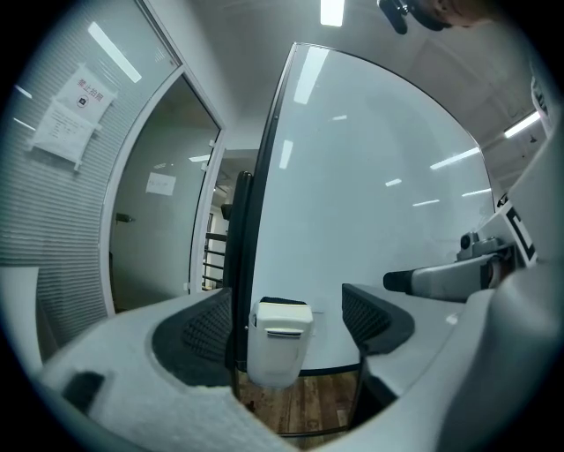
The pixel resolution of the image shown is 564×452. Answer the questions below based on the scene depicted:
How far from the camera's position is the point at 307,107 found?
196mm

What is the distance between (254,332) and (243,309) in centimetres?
6.7

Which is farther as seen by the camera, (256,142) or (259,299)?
(256,142)

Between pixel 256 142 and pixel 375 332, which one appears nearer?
pixel 375 332

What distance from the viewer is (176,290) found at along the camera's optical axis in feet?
3.833

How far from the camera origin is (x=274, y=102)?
19.3 cm

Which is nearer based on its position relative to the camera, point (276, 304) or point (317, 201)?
point (276, 304)

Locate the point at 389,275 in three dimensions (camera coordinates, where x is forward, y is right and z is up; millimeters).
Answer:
(141, 138, -66)

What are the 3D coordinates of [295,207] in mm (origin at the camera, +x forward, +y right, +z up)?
(181, 16, 25)

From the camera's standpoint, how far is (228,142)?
5.105ft

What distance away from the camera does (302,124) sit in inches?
7.57

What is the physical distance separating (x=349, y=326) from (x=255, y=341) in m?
0.094

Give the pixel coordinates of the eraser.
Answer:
(282, 302)

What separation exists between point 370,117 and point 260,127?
179.6 cm

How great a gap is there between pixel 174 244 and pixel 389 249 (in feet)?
5.309

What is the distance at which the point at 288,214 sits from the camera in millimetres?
180

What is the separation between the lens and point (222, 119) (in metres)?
1.294

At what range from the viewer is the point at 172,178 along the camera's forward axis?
1.006m
